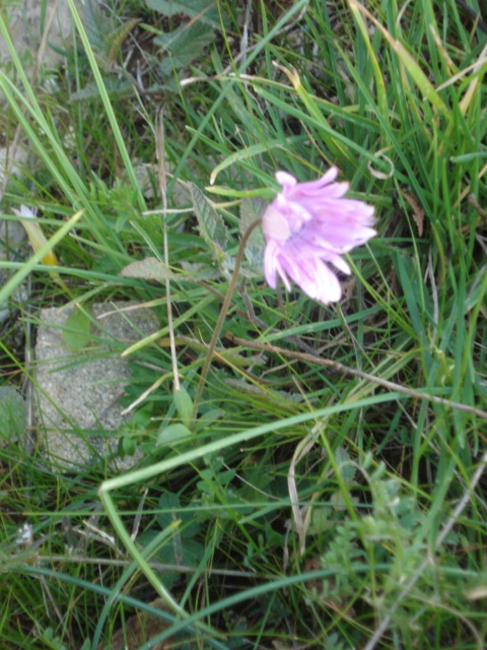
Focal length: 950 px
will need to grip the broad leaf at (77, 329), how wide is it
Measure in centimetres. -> Around 1cm
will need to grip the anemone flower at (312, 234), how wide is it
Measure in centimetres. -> Around 4cm
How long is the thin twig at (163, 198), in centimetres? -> Around 11cm
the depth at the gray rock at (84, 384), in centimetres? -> Around 38cm
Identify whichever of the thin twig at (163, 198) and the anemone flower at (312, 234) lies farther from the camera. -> The thin twig
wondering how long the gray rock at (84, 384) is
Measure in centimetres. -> Around 7cm
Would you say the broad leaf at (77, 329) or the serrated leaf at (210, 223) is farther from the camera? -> The broad leaf
